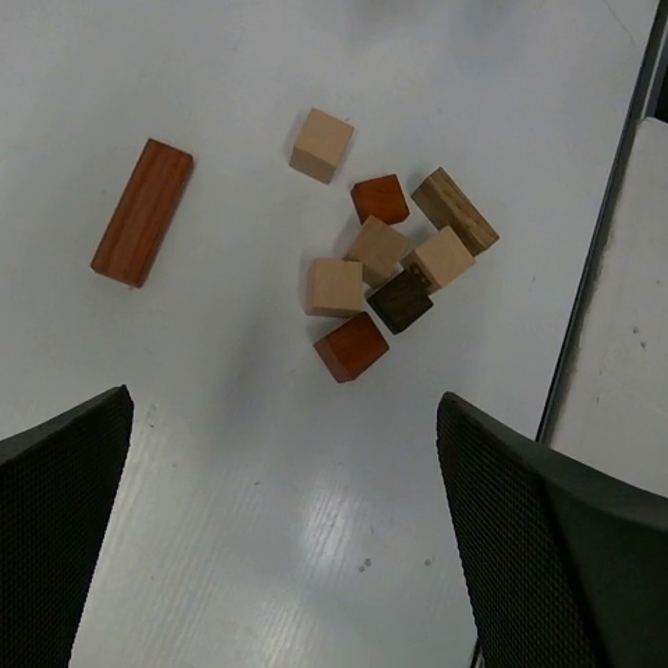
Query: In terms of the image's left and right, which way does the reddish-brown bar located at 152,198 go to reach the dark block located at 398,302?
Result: right
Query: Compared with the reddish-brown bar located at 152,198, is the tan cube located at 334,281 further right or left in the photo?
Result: right
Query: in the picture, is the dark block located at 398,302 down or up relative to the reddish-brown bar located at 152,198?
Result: down
